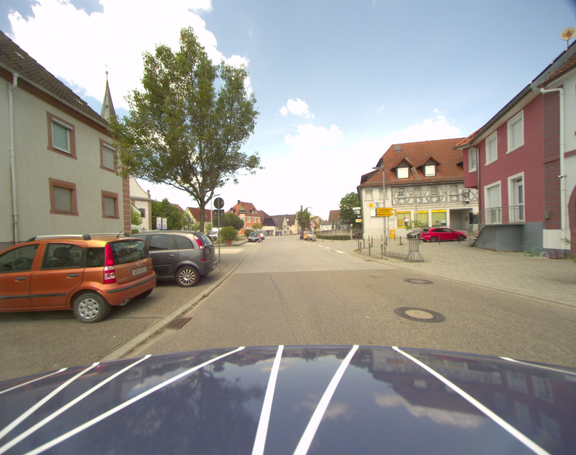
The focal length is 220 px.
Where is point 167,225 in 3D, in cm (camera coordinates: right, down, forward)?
(-3132, -41, 5658)

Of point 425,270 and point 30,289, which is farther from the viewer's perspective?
point 425,270

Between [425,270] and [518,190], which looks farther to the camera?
[518,190]

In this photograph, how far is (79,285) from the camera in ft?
11.8

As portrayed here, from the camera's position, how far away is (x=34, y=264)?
3.65m

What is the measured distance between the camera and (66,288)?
358 centimetres

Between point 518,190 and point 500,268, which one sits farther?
point 518,190

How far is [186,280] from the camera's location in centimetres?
602

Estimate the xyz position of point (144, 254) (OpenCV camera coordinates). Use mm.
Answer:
(-3340, 637, 5019)

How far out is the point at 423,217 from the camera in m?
29.9

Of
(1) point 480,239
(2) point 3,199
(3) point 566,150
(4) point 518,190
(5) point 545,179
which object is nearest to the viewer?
(2) point 3,199

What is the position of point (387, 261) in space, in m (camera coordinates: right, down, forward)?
(5.00, 1.73, 11.26)

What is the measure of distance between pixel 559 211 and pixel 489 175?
6.30m

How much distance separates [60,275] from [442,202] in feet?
117

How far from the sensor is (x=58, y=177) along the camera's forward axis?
906 cm

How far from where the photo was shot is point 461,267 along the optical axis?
9.00 m

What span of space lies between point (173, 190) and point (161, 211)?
62.7 m

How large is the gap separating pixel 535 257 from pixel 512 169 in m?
5.23

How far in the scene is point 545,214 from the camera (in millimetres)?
10360

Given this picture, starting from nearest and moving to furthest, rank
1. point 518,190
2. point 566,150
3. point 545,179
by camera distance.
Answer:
point 566,150
point 545,179
point 518,190

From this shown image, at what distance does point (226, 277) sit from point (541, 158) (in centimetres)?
1508

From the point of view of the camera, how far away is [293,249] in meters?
19.3

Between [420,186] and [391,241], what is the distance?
9707mm
